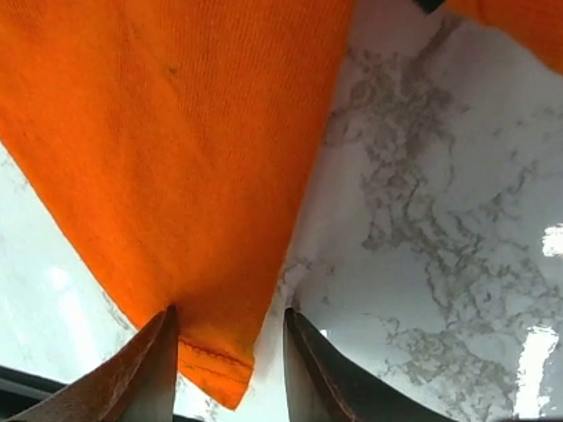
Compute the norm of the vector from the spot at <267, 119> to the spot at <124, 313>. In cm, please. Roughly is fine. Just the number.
9

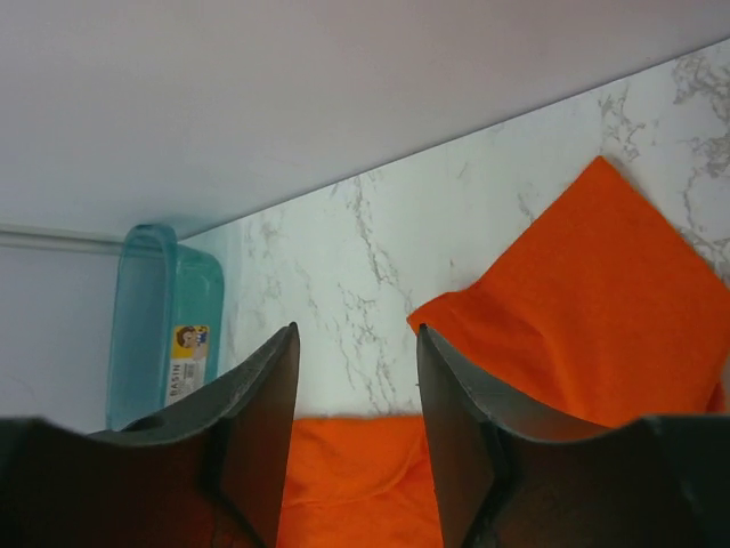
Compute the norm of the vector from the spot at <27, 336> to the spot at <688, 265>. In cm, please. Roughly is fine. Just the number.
80

